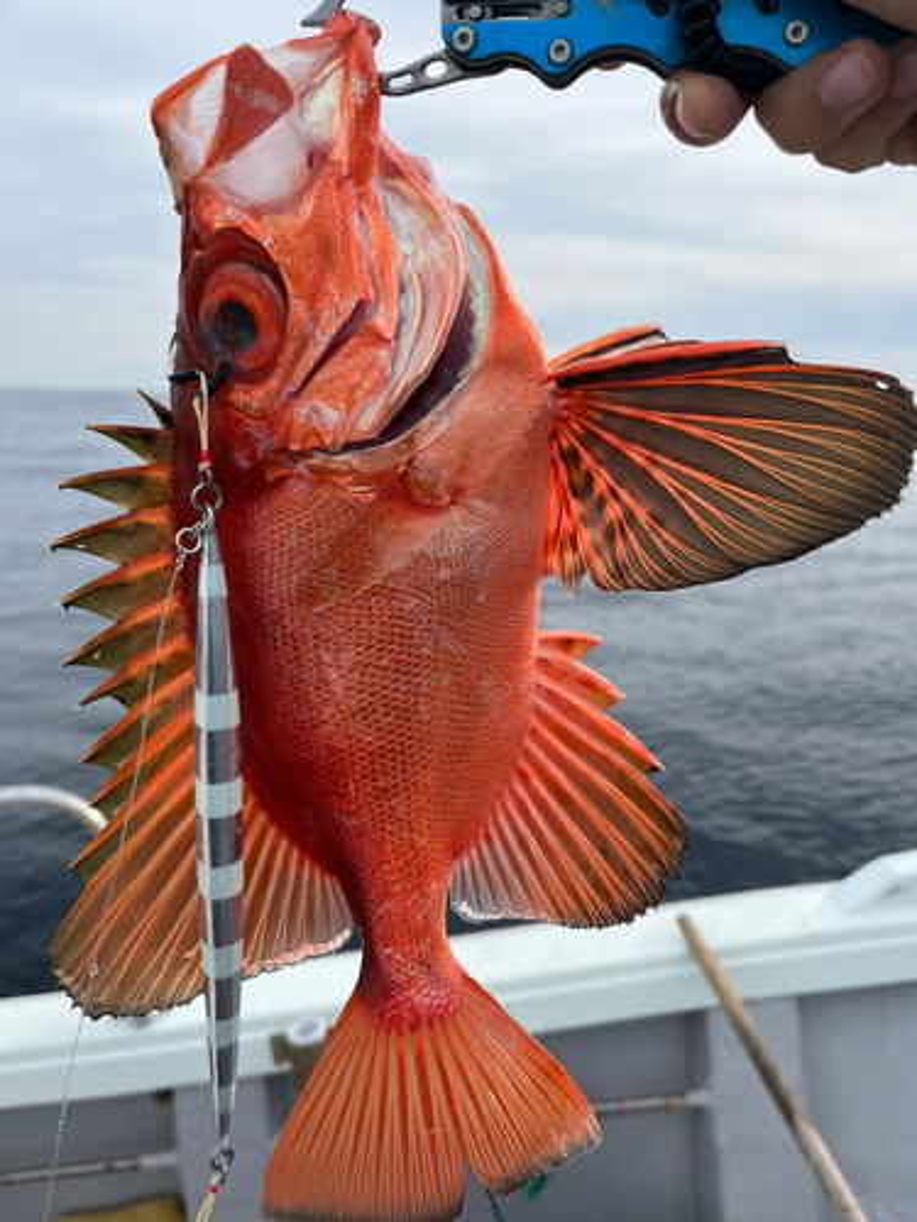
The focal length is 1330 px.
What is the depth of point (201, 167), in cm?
30.9
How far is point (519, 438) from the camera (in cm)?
32.8
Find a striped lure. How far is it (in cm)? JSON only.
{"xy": [213, 805], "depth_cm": 30.3}
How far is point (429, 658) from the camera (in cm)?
32.9
